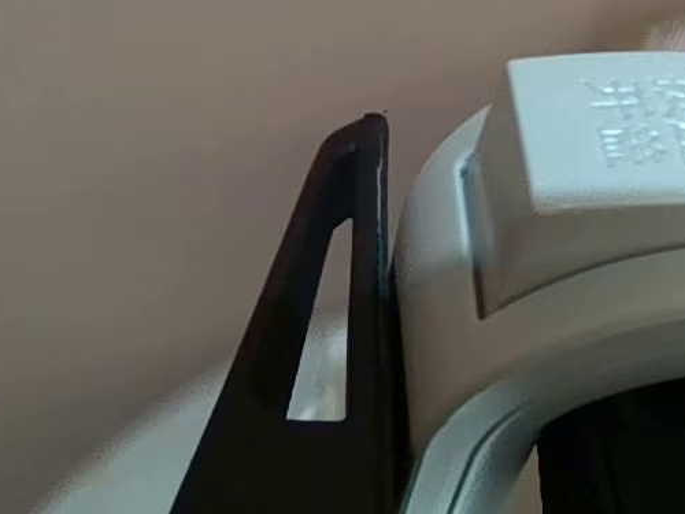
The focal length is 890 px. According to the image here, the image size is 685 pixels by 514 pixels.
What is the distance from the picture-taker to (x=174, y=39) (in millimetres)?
308

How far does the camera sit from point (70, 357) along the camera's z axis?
17.82 inches

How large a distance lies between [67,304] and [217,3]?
0.183m

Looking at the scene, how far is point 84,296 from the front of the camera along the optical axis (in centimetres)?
41.8

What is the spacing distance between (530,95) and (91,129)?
0.261 metres

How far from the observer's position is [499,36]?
33.5 cm

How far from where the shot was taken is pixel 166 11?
0.297 m

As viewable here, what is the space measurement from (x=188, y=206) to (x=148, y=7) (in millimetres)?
106

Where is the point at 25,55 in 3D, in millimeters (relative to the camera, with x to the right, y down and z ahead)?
(-105, -67, 301)

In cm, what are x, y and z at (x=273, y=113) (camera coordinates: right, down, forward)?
(-2.5, -5.6, 34.6)

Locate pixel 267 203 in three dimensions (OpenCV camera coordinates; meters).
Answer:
(-0.031, -0.023, 0.389)

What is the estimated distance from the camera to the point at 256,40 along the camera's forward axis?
0.314 metres

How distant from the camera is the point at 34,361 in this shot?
1.477 feet

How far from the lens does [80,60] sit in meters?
0.307

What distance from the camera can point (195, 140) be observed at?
349mm
